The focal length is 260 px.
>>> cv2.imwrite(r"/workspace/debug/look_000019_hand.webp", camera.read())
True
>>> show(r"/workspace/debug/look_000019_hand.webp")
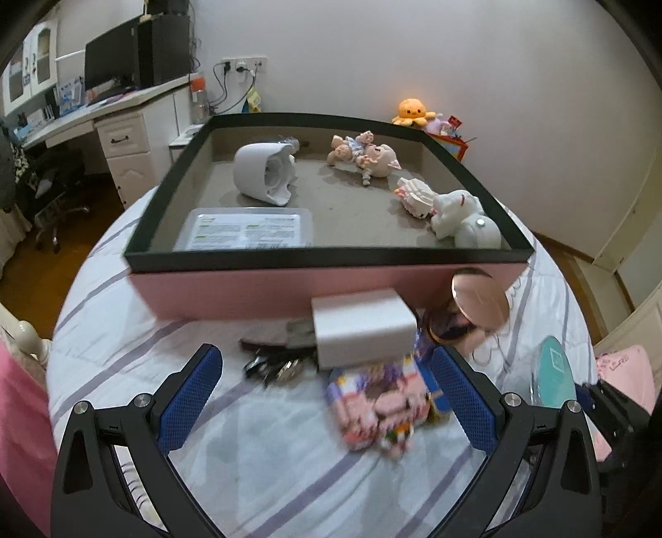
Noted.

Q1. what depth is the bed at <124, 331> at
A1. 126 mm.

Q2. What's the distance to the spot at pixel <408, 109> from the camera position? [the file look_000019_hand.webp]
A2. 943 mm.

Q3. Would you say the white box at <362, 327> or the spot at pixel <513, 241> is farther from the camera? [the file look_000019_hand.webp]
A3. The spot at pixel <513, 241>.

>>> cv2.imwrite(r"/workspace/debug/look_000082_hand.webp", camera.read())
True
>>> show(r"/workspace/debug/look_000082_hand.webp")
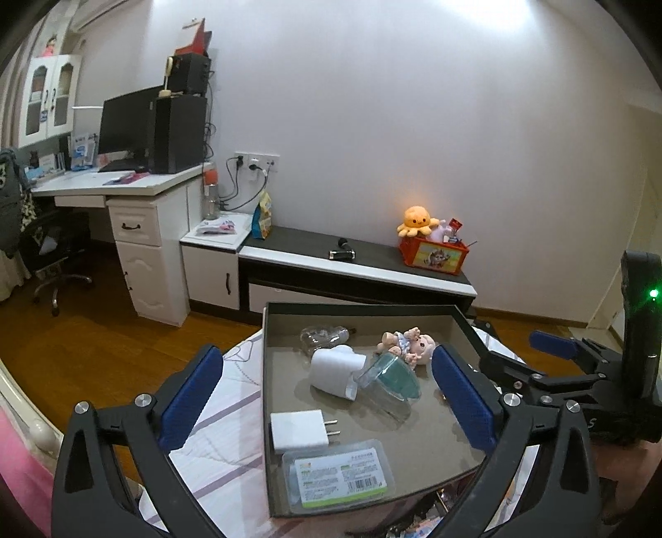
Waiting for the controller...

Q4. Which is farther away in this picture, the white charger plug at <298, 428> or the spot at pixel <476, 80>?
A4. The spot at pixel <476, 80>.

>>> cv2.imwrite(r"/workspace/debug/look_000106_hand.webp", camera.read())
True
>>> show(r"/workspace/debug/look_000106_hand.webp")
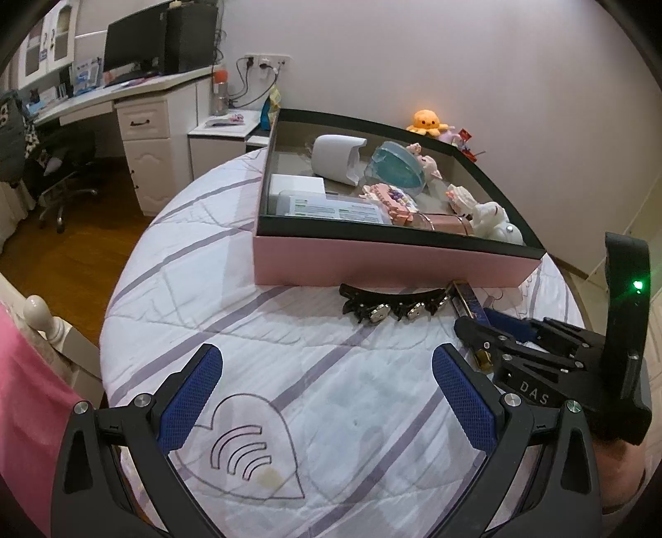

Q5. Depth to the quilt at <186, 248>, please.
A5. 174 mm.

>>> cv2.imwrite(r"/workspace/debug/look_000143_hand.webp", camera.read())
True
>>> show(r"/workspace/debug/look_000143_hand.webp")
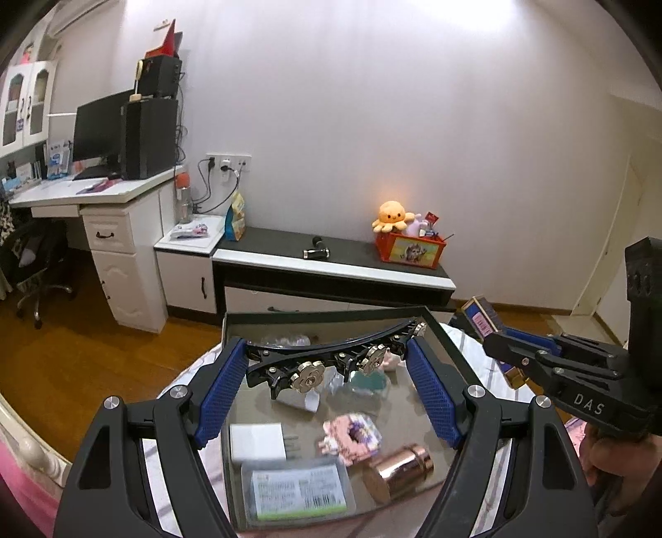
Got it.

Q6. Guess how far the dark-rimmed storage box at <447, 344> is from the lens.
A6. 298 mm.

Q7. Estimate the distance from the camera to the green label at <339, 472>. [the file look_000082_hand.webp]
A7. 157 mm.

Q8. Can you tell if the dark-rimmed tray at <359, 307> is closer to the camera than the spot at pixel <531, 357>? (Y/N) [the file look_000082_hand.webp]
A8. Y.

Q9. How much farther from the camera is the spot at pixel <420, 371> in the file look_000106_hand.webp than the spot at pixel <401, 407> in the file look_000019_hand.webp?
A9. 41 mm.

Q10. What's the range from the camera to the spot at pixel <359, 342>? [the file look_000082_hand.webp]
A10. 329 mm.

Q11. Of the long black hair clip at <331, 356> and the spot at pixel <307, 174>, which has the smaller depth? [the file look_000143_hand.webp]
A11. The long black hair clip at <331, 356>.

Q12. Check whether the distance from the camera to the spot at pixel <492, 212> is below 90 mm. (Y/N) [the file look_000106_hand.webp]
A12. N.

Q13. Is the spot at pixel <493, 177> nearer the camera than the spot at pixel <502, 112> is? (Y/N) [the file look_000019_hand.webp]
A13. N.

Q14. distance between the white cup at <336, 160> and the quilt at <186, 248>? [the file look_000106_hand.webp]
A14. 168 mm.

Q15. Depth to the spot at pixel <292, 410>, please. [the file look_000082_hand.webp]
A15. 231 mm.

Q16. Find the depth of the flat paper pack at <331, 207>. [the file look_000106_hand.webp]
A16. 184 mm.

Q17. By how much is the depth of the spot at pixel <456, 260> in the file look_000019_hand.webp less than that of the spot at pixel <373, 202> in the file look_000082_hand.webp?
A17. 1145 mm.

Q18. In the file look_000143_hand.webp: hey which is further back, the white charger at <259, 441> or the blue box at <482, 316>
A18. The white charger.

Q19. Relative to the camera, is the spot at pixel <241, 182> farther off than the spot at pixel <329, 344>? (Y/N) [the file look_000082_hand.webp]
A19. Y.

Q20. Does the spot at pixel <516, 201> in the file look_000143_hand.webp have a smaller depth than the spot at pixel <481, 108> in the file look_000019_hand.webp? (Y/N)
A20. N.

